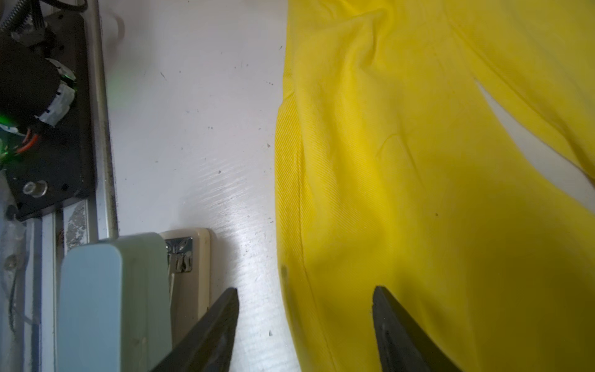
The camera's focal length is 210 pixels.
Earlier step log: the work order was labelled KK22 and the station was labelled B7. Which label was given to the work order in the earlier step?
The work order was labelled KK22.
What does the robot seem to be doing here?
It seems to be handling the cloth, perhaps to pick it up or fold it.
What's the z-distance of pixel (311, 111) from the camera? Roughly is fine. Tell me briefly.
Depth: 6 inches.
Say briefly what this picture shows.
It is a close view of a gripper over a yellow cloth on a white table, with a pale blue-green object and some equipment on the left.
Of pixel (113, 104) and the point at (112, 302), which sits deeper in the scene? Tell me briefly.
Looks like pixel (113, 104).
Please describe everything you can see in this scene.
A yellow piece of fabric lies in loose folds across a white surface, and two dark gripper fingers reach in from the bottom edge. At the lower left is a pale blue-green object with a beige part beside it. Along the left edge there is a metal rail and some black equipment with wires.
